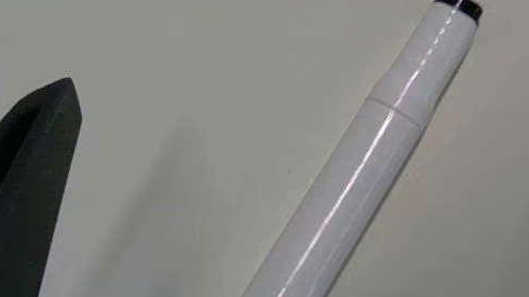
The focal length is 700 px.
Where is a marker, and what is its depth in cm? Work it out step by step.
Pixel: (342, 208)
Opposite edges: (278, 236), (339, 274)
Size in the image = √((339 - 278)² + (274 - 236)²) = 72 px
Actual size ≈ 1.8 cm
Distance = focal length × actual size / size in the image = 700 × 1.8 / 72 = 17.5 cm
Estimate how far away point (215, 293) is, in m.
0.176
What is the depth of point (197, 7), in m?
0.199
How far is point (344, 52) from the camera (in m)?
0.192
